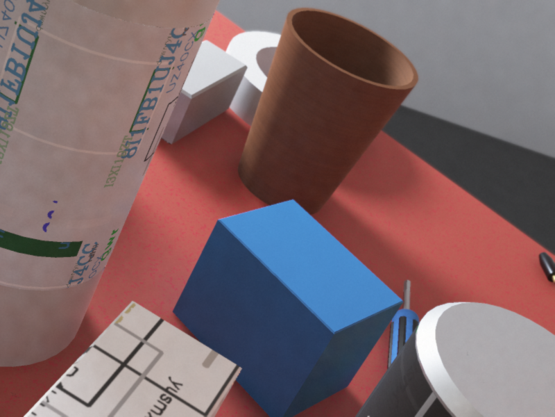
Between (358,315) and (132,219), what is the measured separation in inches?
5.43

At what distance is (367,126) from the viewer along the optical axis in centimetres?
49.9

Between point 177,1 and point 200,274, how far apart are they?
6.00 inches

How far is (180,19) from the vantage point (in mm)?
291

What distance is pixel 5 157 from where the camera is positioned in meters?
0.306

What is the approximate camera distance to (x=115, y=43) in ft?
0.936

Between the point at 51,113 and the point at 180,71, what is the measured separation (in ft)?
0.145

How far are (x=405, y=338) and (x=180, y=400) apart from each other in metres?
0.231

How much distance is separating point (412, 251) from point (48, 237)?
0.281 meters

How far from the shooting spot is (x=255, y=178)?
1.732 ft

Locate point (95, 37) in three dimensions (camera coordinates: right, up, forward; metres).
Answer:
(-0.054, 0.051, 0.283)

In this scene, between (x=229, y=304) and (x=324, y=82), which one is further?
(x=324, y=82)

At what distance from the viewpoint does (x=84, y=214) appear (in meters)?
0.326

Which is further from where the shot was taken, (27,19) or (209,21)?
(209,21)

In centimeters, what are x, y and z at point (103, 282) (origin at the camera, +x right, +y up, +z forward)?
(-7.7, -3.3, 42.1)

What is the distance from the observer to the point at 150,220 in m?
0.472

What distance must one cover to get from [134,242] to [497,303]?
0.222m

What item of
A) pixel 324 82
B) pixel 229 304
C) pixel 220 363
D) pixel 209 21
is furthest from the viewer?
pixel 324 82

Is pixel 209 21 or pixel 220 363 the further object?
pixel 209 21

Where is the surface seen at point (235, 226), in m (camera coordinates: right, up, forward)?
(-0.017, -0.008, 0.397)

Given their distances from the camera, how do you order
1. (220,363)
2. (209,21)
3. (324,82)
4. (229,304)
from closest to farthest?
1. (220,363)
2. (209,21)
3. (229,304)
4. (324,82)

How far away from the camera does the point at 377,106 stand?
1.606 feet

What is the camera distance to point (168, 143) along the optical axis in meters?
0.538
